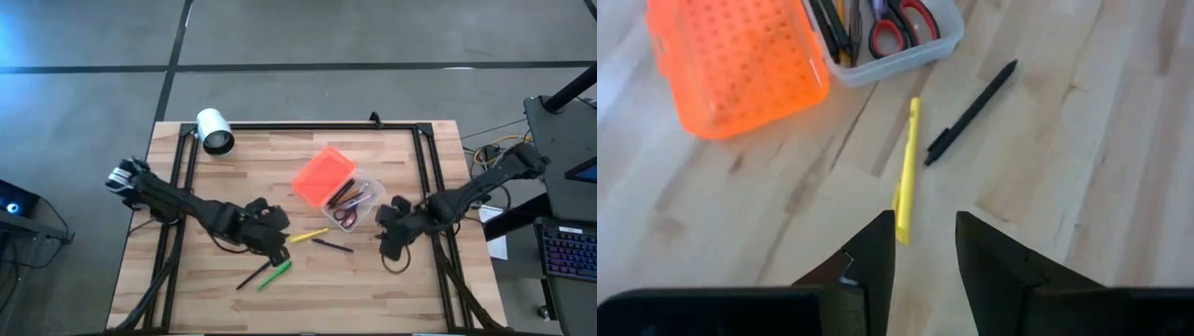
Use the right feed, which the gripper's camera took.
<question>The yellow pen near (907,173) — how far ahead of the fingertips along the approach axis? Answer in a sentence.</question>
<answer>The approach-axis offset between the TCP and the yellow pen near (907,173) is 6.2 in.</answer>
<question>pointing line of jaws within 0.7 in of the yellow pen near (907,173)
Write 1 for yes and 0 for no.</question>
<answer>0</answer>
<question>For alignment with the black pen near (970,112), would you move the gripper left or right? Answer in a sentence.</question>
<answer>With respect to the fingers, the black pen near (970,112) is located on the right.</answer>
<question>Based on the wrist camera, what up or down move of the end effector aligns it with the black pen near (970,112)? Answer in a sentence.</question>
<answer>In end-effector coordinates, the vertical delta from the gripper's pointing axis to the black pen near (970,112) is 0.4 in up.</answer>
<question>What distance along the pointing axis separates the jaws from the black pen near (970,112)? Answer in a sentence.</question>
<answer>The remaining forward travel before the fingers are even with the black pen near (970,112) is 7.6 in.</answer>
